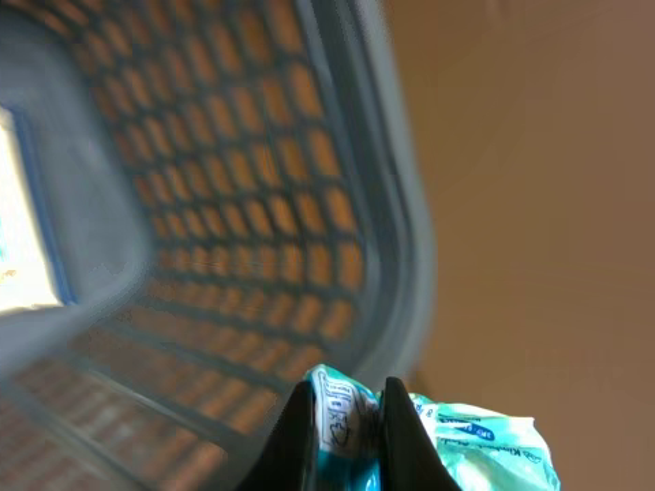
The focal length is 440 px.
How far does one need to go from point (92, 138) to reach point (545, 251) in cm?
51.0

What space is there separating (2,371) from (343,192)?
0.255 metres

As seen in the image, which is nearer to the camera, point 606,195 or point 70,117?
point 70,117

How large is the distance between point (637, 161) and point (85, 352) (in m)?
0.538

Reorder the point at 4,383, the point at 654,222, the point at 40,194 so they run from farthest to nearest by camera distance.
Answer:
the point at 654,222 → the point at 40,194 → the point at 4,383

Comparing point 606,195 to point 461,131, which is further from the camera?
point 461,131

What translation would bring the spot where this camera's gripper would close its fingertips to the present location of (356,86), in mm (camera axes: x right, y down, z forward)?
(11, -114, 128)

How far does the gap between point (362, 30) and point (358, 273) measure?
130 millimetres

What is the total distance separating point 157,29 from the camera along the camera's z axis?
28.0 centimetres

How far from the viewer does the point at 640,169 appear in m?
0.448

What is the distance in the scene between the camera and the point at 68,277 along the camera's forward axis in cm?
33.7

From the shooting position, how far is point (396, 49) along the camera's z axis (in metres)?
0.560

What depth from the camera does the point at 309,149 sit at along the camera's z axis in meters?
0.256

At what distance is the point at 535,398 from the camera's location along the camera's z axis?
653 millimetres

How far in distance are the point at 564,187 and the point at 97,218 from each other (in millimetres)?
483

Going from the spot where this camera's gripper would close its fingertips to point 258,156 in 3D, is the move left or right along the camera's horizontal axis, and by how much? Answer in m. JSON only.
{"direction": "left", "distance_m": 0.047}

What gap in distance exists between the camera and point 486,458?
9.2 cm

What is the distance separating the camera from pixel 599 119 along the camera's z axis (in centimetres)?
45.2

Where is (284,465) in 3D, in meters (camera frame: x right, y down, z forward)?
(-0.006, 0.030, 0.061)

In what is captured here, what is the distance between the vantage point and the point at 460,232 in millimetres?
615

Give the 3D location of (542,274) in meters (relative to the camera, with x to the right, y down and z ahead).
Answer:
(0.283, 0.039, 0.566)

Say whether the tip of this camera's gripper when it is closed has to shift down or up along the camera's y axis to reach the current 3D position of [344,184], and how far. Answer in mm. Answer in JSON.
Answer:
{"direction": "up", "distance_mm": 68}

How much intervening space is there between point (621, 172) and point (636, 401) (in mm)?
314

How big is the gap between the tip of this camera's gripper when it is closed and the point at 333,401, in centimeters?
1.0

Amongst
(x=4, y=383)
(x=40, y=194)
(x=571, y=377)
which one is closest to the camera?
(x=4, y=383)

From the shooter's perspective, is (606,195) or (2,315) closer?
(2,315)

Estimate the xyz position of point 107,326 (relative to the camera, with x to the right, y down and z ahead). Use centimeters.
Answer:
(-16.3, 6.0, 33.6)
